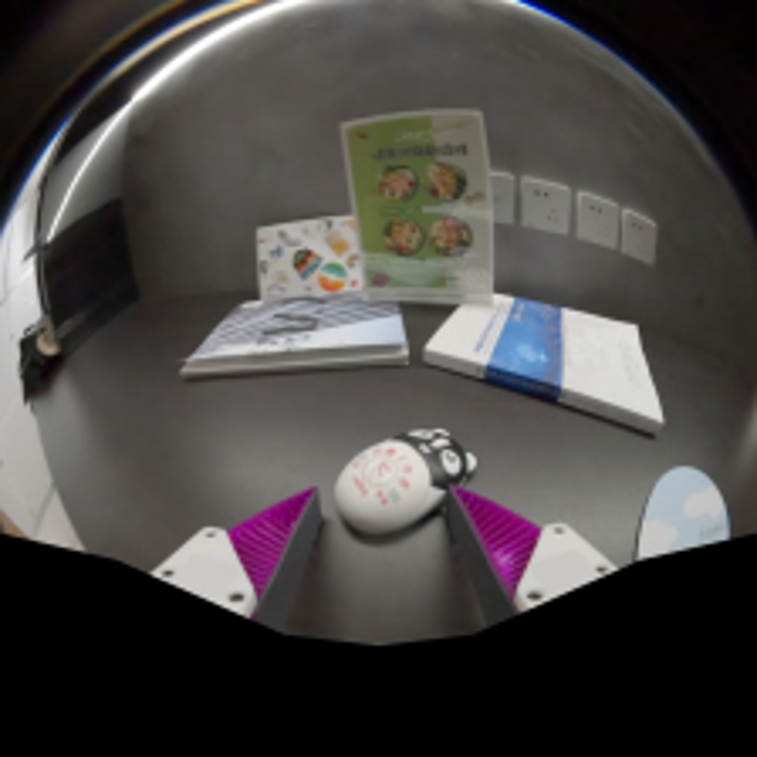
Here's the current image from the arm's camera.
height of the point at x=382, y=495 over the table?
roughly 31 mm
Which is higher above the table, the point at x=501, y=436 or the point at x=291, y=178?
the point at x=291, y=178
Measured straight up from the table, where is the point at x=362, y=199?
roughly 183 mm
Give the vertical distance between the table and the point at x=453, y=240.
roughly 119 mm
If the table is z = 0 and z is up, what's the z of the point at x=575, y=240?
roughly 143 mm
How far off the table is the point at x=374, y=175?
roughly 222 mm
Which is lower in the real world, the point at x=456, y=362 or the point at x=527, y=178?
the point at x=456, y=362
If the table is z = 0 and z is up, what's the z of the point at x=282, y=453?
roughly 0 mm
